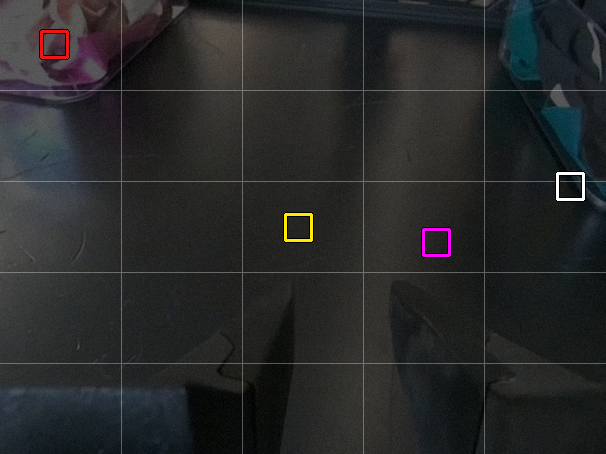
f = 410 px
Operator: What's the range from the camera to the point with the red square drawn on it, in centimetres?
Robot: About 33.4 cm.
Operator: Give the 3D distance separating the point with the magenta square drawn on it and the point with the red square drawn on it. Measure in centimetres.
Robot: Just about 33.5 cm.
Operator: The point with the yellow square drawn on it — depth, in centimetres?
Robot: 25.2 cm.
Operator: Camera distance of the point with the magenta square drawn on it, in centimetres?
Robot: I'd say 24.2 cm.
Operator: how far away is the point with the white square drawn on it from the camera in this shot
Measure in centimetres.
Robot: 27.1 cm.
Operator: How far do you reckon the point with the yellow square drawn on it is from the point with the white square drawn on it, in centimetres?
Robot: Roughly 18.6 cm in a straight line.
